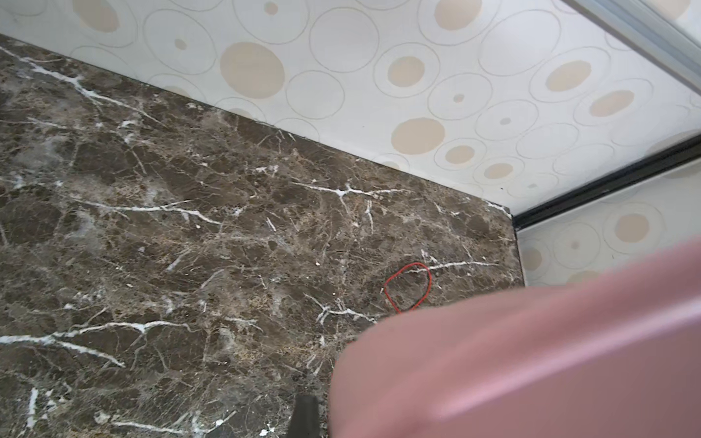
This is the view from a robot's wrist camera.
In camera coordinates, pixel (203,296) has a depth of 47 centimeters.
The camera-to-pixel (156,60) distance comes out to 51 centimeters.
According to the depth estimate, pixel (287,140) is 64 centimeters from the camera.
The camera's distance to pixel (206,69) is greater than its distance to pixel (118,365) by 14 centimeters.
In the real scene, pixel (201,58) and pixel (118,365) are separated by 43 centimeters, point to point.
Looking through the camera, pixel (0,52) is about 45 centimeters away.
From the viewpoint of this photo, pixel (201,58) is 52 centimeters away.
